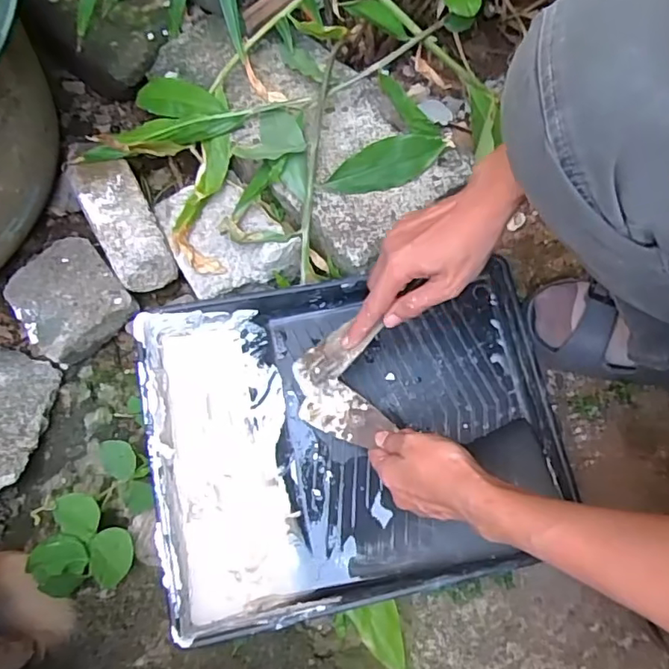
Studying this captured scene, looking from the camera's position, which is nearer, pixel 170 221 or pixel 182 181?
pixel 170 221

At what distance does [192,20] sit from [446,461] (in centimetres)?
58.9

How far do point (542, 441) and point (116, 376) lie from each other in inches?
17.60

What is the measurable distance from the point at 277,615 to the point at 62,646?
0.689 ft

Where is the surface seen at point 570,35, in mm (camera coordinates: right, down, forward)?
(100, -127, 236)

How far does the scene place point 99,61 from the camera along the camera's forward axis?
0.66 m

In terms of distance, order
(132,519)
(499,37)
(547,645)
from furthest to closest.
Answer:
(499,37), (132,519), (547,645)

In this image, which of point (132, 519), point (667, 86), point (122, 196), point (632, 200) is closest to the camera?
point (667, 86)

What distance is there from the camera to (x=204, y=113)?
1.968 ft

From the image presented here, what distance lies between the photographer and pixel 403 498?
0.45 meters

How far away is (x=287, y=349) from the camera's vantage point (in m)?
0.54

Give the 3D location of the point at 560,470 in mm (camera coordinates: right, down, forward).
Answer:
(202, 121, 497)

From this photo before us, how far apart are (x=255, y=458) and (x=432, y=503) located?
0.18m

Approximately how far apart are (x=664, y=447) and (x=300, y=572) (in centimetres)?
36.6

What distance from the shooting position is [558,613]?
494mm

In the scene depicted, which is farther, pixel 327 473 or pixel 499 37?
pixel 499 37

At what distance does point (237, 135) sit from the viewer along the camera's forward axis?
1.952ft

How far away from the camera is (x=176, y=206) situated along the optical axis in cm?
61.3

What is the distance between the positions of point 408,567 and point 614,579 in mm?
229

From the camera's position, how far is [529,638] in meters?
0.49

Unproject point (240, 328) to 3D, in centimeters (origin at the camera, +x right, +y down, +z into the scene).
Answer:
(-9.5, -0.6, 56.1)

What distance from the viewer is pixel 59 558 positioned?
0.48m

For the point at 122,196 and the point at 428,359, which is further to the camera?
the point at 122,196
